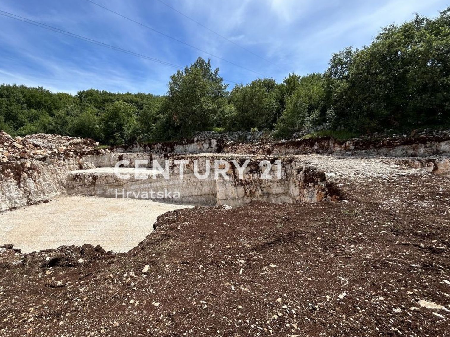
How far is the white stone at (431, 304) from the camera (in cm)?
278.1
